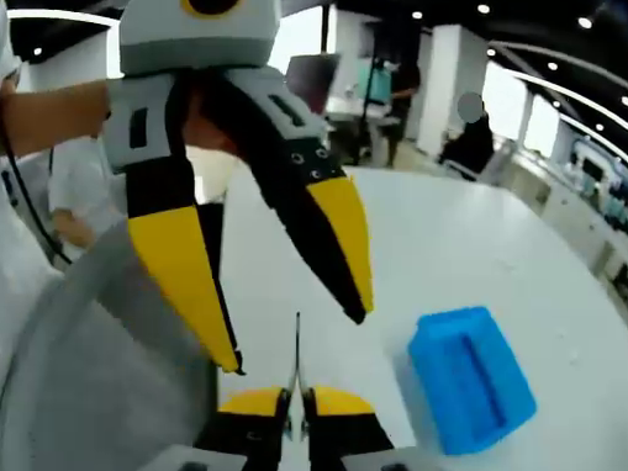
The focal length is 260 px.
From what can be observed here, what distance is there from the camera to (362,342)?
0.972 feet

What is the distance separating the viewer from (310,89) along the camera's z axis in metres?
0.76

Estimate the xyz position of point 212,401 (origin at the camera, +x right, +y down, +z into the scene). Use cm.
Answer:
(-10.3, 17.2, 21.6)

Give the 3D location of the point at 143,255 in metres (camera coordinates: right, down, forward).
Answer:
(-0.050, 0.005, 0.065)

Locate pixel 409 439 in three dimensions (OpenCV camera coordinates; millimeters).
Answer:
(104, 206, 196)

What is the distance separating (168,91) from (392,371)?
12.68 inches

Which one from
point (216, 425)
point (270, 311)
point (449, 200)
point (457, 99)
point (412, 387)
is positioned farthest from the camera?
point (457, 99)

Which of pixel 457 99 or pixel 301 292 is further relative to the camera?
pixel 457 99

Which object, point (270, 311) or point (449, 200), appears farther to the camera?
point (449, 200)

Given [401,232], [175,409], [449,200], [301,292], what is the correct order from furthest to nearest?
1. [449,200]
2. [401,232]
3. [301,292]
4. [175,409]

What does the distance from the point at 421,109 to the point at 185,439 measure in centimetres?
473.0

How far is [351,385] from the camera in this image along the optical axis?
0.810 feet

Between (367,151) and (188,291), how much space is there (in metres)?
2.42

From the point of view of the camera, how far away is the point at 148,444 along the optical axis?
0.493ft

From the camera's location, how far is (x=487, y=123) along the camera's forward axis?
4.579ft

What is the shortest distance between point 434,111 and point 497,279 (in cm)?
382.8

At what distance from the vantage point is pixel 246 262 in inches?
15.41

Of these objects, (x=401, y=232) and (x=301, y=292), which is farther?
(x=401, y=232)

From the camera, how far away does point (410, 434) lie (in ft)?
0.66

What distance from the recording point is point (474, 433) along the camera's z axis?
19.2 centimetres

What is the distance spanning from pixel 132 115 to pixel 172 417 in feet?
0.86

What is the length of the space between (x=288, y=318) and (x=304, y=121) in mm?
263

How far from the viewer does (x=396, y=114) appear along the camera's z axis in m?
2.20
